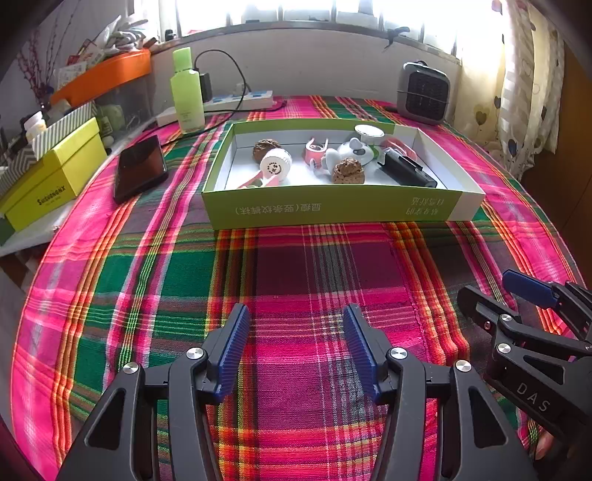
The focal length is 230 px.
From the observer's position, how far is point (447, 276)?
140 mm

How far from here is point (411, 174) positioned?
0.627 feet

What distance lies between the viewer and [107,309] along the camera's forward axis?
0.399 ft

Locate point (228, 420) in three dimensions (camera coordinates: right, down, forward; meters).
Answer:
(-0.033, 0.084, 0.087)

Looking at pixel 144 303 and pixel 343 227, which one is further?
pixel 343 227

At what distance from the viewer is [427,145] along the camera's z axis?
0.748ft

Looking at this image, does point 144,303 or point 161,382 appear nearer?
point 161,382

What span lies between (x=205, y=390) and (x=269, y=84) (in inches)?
26.03

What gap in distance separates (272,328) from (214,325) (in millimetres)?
34

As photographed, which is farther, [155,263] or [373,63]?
[373,63]

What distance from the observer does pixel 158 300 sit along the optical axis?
130 millimetres

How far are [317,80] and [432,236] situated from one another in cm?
56.5

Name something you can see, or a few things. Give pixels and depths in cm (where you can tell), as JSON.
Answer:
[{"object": "orange tray", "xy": [104, 76]}, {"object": "white round cap", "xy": [276, 167], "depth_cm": 19.2}, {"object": "green bottle", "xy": [187, 93], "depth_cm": 26.6}, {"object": "pink clip", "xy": [316, 150], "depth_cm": 22.6}, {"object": "black phone", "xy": [139, 172], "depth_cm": 22.0}, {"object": "yellow-green box", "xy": [48, 185]}]

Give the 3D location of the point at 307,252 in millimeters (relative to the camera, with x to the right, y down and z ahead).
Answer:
(8, 1, 154)

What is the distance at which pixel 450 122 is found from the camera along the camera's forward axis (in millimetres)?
568

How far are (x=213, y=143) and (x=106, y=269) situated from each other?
212mm

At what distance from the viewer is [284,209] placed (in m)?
0.15

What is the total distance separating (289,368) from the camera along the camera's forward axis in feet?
0.35
